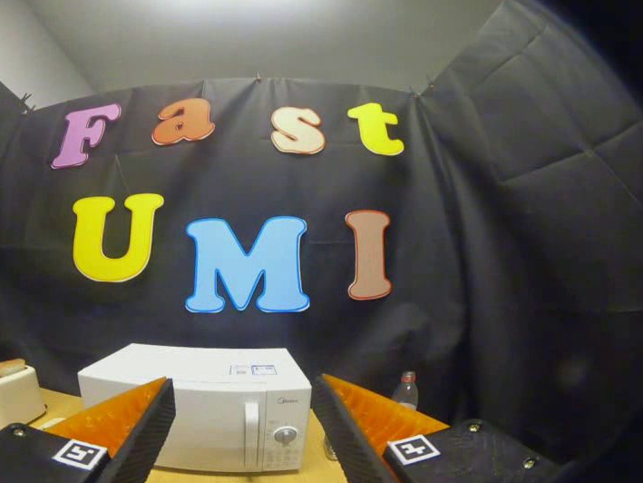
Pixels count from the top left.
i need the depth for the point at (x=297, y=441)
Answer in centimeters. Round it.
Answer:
about 39 centimeters
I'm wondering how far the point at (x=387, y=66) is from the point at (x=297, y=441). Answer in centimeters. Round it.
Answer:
about 249 centimeters
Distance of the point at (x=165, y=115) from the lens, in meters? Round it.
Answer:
about 0.88 meters
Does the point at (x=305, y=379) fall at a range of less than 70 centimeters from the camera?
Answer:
yep
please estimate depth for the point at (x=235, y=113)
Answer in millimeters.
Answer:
about 925 millimeters
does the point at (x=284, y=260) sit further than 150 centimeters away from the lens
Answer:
nope
